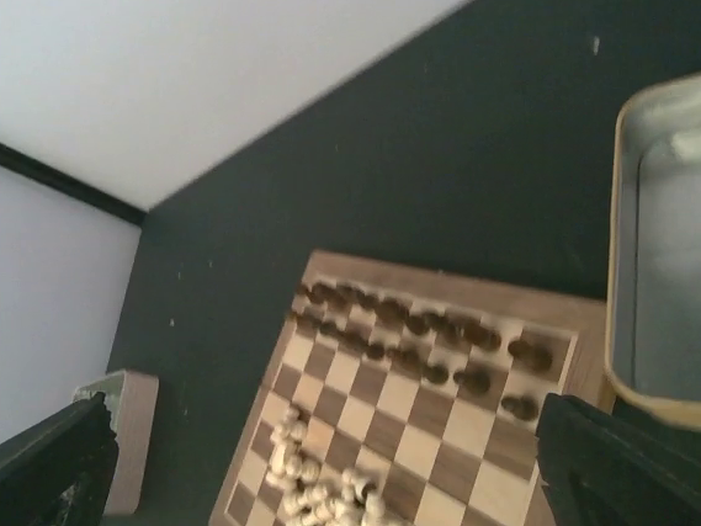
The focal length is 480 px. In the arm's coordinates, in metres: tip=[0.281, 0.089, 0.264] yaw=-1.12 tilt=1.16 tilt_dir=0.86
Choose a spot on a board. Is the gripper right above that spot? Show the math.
Board: at (449, 458)
Going straight down, the gripper lands at: (645, 500)
Error right in the picture ~ -0.101 m
Error up in the picture ~ 0.028 m
Picture right, in the arm's axes = (cos(yaw), sin(yaw)) = (cos(-1.12), sin(-1.12)) = (0.436, -0.900)
Picture up, in the arm's axes = (-sin(yaw), cos(yaw)) = (0.900, 0.436)
Move = error right * picture right + error up * picture up = -0.101 * (0.436, -0.900) + 0.028 * (0.900, 0.436) = (-0.019, 0.103) m
New position = tip + move = (0.281, 0.089) + (-0.019, 0.103) = (0.262, 0.192) m
Distance to move = sqrt((-0.019)**2 + 0.103**2) = 0.105 m
Lined up (within 0.02 m)? 0.105 >= 0.02, so no
